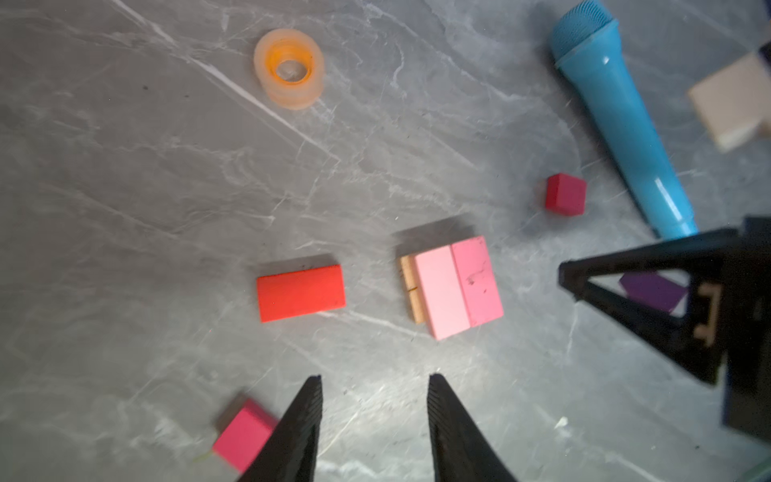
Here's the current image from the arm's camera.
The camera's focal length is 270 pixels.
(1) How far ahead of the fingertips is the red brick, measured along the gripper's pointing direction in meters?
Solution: 0.096 metres
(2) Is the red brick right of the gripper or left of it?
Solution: left
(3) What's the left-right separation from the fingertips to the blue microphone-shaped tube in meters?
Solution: right: 0.233 metres
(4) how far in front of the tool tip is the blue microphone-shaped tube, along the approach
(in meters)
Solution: 0.206 metres
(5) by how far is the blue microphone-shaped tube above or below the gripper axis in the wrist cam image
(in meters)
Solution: up: 0.065 metres
